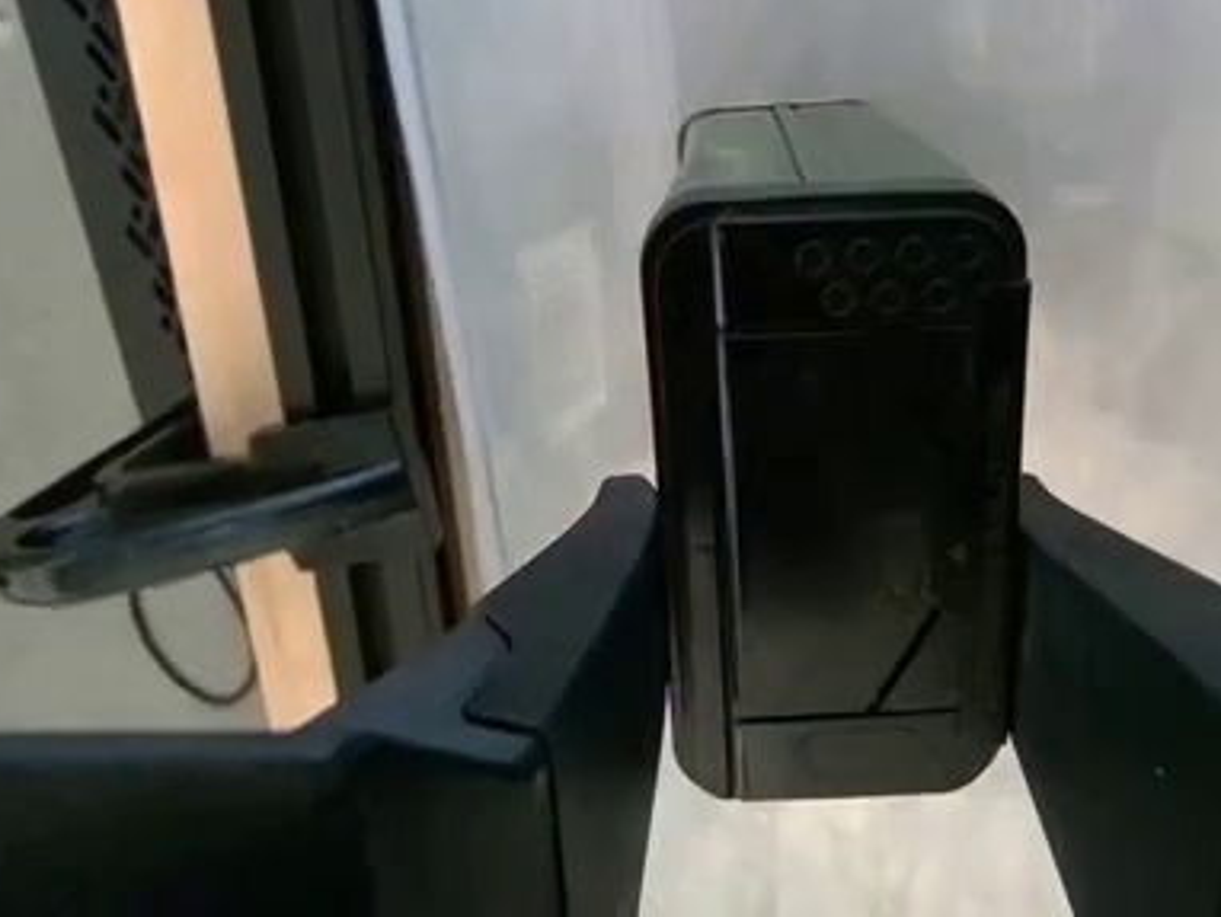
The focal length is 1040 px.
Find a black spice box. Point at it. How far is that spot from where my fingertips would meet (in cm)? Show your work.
Where the fingertips would meet: at (820, 536), depth ≈ 11.0 cm
Black spice box: at (839, 503), depth ≈ 8.8 cm
Forward = object depth - fingertip depth = 8.8 - 11.0 = -2.2 cm
Right of the fingertips ≈ 0.0 cm
Down from the fingertips ≈ -0.7 cm
Straight-line distance = √(forward² + right² + down²) = √((-2.2)² + 0.0² + (-0.7)²) = 2.3 cm
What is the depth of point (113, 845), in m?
0.04
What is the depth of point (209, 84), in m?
0.16
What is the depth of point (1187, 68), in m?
0.16
